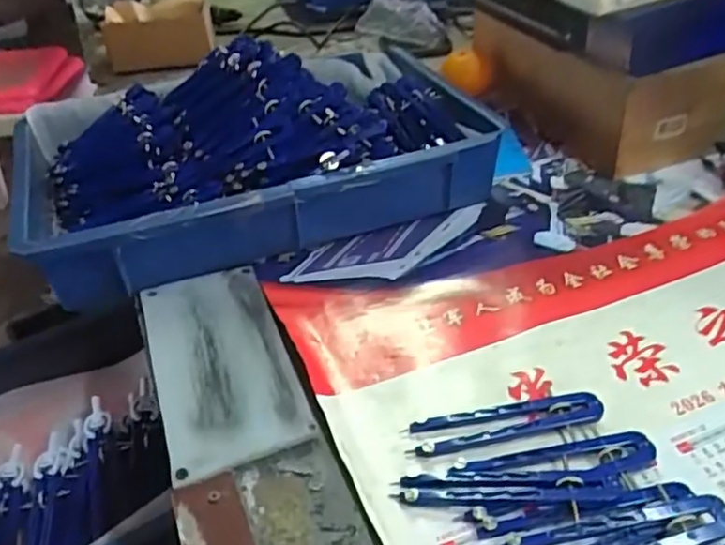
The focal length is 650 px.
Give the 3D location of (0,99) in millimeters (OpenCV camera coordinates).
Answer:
(-898, -428, 1632)

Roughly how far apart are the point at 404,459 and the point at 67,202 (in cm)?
39.7

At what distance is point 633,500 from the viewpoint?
356mm

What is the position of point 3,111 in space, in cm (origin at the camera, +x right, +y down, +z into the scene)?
(-87.0, -39.1, 159.3)

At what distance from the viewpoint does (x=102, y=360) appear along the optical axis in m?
0.697

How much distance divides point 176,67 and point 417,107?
52.4 centimetres

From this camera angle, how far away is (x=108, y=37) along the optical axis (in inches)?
41.79

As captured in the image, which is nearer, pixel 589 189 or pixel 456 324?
pixel 456 324

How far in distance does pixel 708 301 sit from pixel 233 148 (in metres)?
0.406

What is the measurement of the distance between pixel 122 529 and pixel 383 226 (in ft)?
1.084

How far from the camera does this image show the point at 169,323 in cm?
51.1

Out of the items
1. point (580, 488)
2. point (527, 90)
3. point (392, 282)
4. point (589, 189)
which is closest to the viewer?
point (580, 488)

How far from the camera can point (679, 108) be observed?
2.038 ft

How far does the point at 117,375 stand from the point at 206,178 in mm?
256

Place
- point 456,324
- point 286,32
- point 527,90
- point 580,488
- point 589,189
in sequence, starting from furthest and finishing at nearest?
1. point 286,32
2. point 527,90
3. point 589,189
4. point 456,324
5. point 580,488

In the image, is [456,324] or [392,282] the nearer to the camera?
[456,324]

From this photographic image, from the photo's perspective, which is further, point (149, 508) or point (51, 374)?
point (51, 374)

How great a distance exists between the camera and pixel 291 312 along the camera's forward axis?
514 mm

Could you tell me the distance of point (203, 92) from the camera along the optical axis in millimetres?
634

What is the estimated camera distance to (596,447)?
390 millimetres

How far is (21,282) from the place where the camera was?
1.658m

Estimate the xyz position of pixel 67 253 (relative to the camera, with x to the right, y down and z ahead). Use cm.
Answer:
(-22.0, -1.4, 49.0)

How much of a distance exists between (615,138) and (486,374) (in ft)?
1.018
